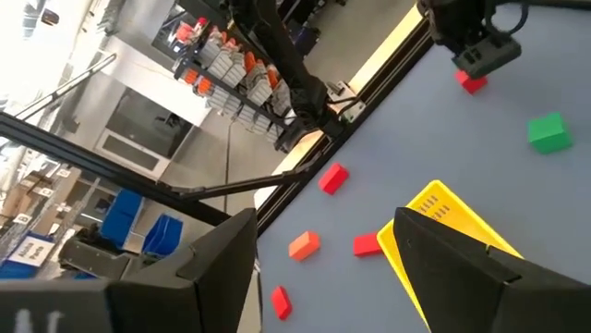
Q: Could you work out how far sideways the hand needs to shift to line up with the yellow tray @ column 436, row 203?
A: right 173 mm
Q: What is the distance that the fingertips are from the green block?
A: approximately 347 mm
Q: Range to the yellow tray?
A: approximately 391 mm
